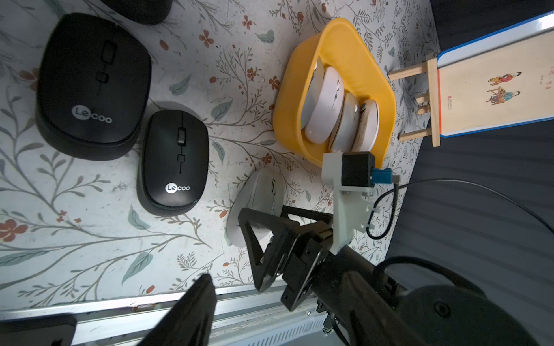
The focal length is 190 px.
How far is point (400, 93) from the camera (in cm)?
49.8
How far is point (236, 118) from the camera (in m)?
0.232
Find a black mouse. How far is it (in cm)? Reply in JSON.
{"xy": [172, 178], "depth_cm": 17.2}
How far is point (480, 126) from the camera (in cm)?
43.2
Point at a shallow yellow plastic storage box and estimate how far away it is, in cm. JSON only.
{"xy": [337, 45], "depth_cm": 26.0}
